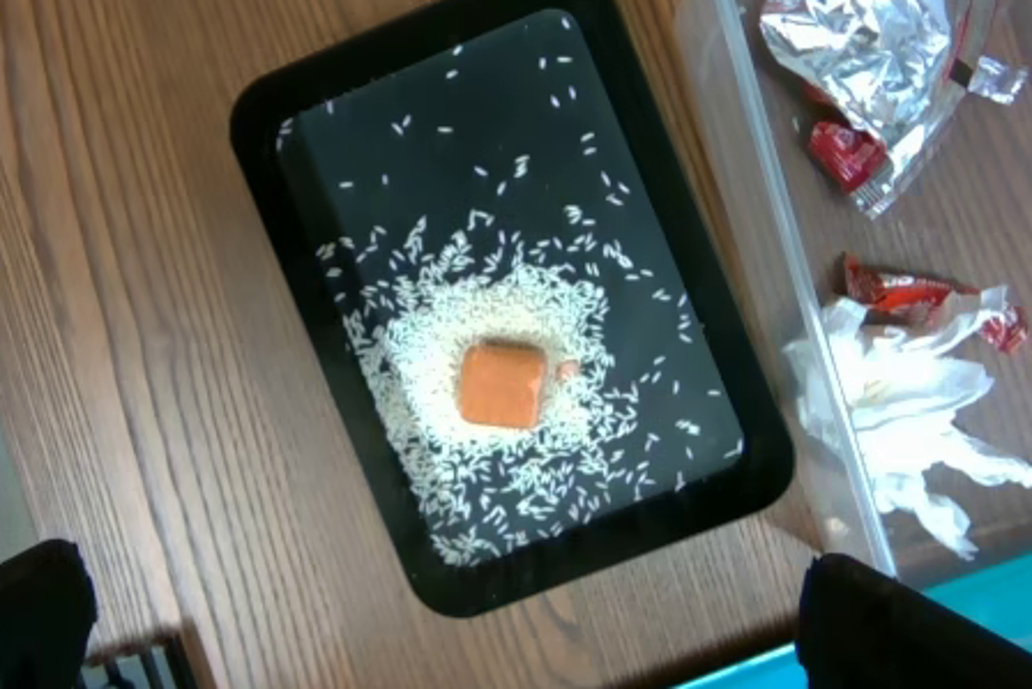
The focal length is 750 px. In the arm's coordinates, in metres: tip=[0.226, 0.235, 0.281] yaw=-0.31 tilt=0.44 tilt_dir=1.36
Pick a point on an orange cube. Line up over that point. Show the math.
Orange cube: at (503, 372)
Going straight down, the gripper lands at: (468, 380)
Gap right in the image ≈ 0.016 m
Gap up in the image ≈ 0.004 m
Image right, in the arm's axes = (cos(yaw), sin(yaw)) = (cos(-0.31), sin(-0.31)) = (0.952, -0.305)
Image up, in the arm's axes = (-sin(yaw), cos(yaw)) = (0.305, 0.952)
Move = gap right * image right + gap up * image up = 0.016 * (0.952, -0.305) + 0.004 * (0.305, 0.952) = (0.016, -0.001) m
Target = tip + move = (0.226, 0.235) + (0.016, -0.001) = (0.242, 0.234) m
Length of the move = sqrt(0.016^2 + (-0.001)^2) = 0.016 m
Lined up before moving (within 0.02 m)? 0.016 < 0.02, so yes
